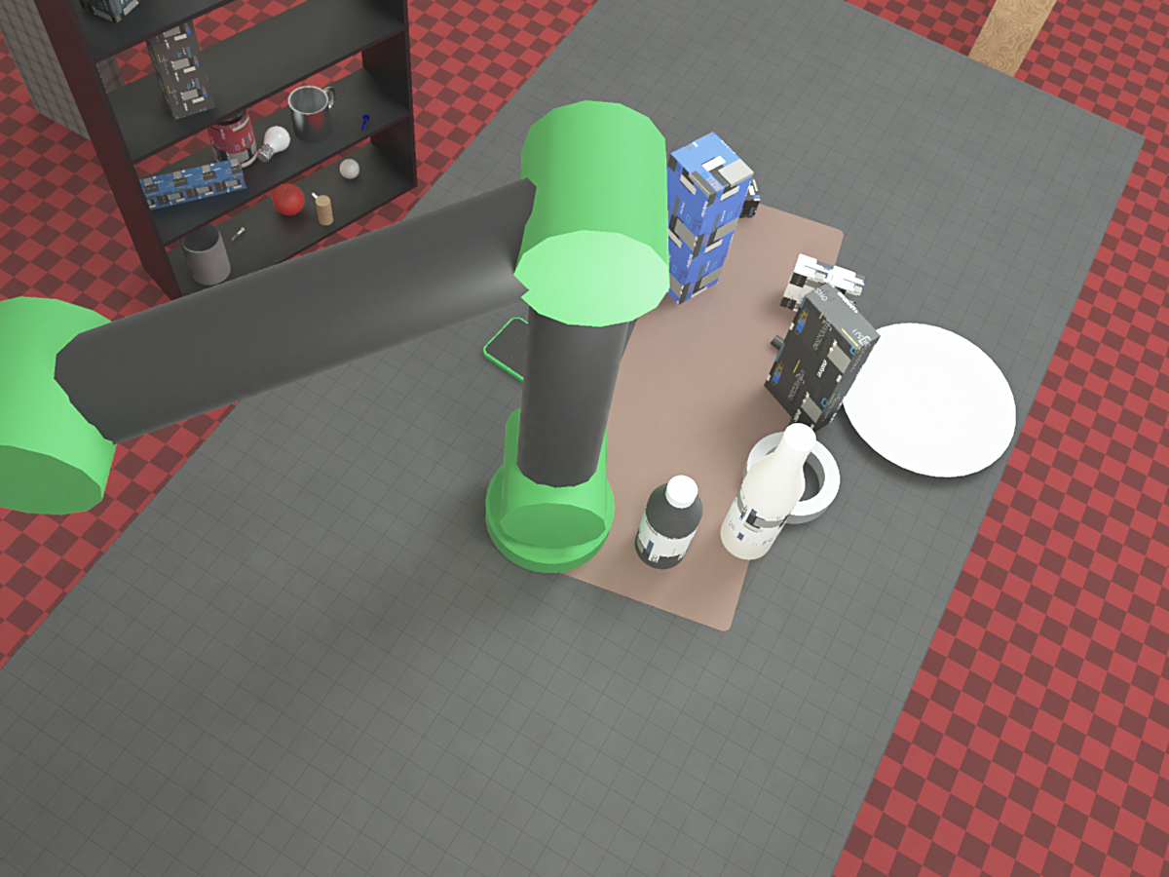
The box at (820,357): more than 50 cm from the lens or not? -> yes
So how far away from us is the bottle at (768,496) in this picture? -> 111.3 cm
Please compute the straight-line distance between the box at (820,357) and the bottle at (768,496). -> 20.2 cm
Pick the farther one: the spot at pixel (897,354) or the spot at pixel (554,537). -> the spot at pixel (897,354)
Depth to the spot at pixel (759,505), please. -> 112.8 cm
